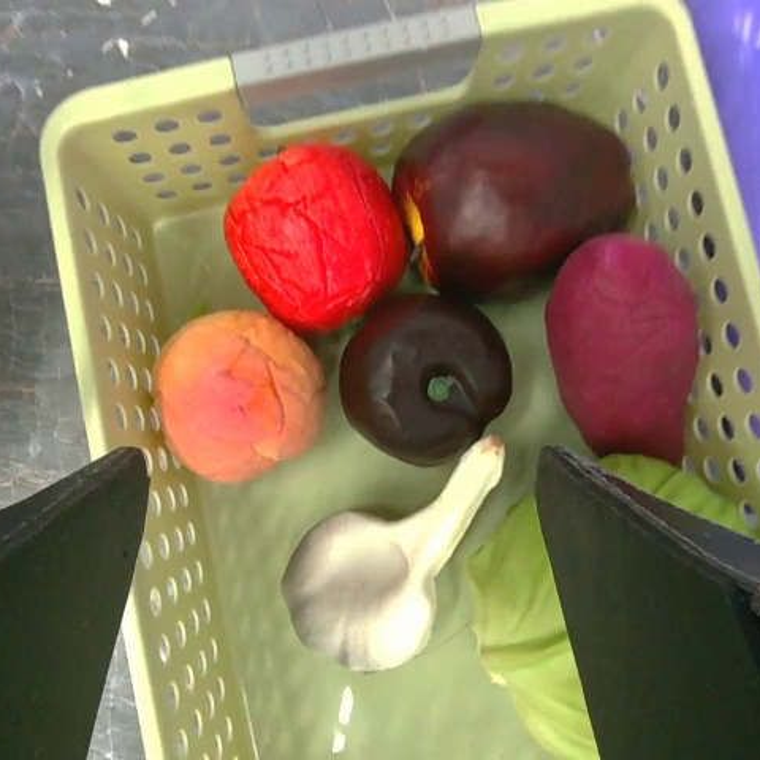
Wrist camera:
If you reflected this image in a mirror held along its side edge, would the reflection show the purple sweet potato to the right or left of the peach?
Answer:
left
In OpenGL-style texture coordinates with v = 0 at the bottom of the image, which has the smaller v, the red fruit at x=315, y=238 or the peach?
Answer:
the peach
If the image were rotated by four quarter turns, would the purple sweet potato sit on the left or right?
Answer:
right
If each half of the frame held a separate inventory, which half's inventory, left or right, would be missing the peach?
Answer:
right
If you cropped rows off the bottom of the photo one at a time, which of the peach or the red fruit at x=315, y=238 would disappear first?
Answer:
the peach
